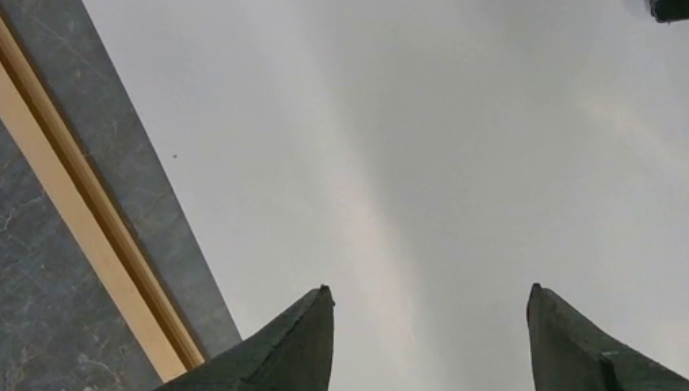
i need the depth for the surface at (615, 78) 30.3 cm
Give an estimate of the distance between the surface at (25, 18) and the surface at (566, 56). 28.1 cm
Now find how far the surface at (83, 10) is from the surface at (12, 207). 11.2 cm
how far away is the surface at (566, 56) from the camera in this shot 30.5 cm
